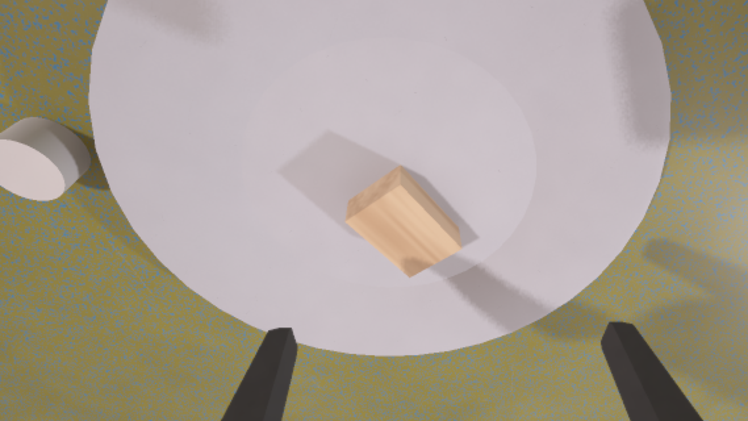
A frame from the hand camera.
my fingertips and the cap: how far apart?
14.6 cm
Exercise: find the lateral displacement from the fingertips to the spot at (709, 103).
Right 9.7 cm
How far to the side of the end effector does the block lie?
Left 1.4 cm
In this wrist-cam shot, is the plate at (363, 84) on the left or the right side of the fingers?
Left
How far ahead of your fingertips is the plate, counting only the way the gripper faces?
6.4 cm
From the fingertips, how far forward (along the gripper axis) is the spot at (186, 232)?
5.6 cm
Along the tool's pointing axis, how far past the tip is the block?
5.1 cm
Should the hand be moved left or right to match up with the spot at (186, 232)?
Left
